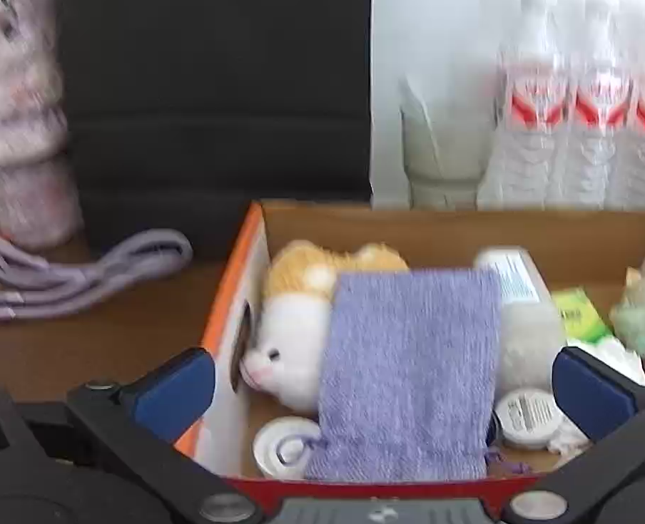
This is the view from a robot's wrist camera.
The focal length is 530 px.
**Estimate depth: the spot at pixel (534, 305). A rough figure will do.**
284 millimeters

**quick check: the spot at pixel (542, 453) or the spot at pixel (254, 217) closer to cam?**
the spot at pixel (542, 453)

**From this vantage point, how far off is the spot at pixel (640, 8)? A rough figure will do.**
391 millimeters

